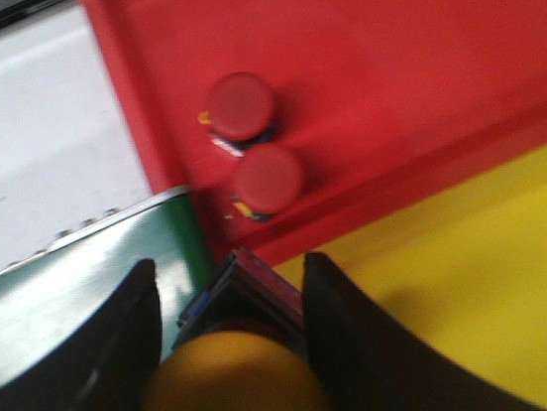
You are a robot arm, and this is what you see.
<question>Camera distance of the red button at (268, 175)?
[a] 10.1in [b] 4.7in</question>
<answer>a</answer>
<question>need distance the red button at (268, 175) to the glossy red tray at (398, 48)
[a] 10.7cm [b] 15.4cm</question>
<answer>b</answer>
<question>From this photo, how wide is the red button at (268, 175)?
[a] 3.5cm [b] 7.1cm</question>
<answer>a</answer>
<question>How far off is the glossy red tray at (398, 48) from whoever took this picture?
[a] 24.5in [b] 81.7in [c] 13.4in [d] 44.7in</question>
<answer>c</answer>
